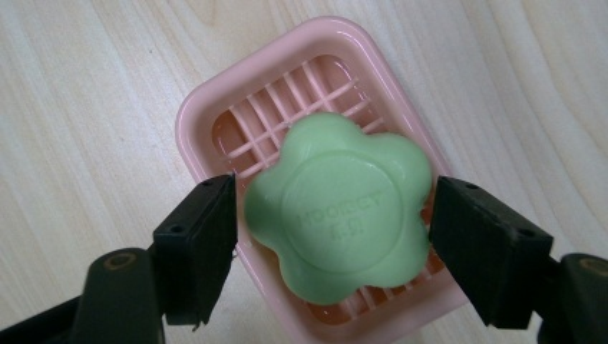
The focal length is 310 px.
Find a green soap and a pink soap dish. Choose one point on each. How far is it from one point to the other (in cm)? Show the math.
Green soap: at (340, 215), depth ≈ 9.5 cm
Pink soap dish: at (208, 108), depth ≈ 11.5 cm
Difference in the image plane ≈ 5.9 cm
Depth difference = 11.5 − 9.5 = 2.0 cm
Straight-line distance = √(difference in the image plane² + depth difference²) = √(5.9² + 2.0²) = 6.2 cm
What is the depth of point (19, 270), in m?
0.16
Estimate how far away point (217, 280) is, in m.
0.08
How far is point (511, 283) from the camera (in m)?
0.07
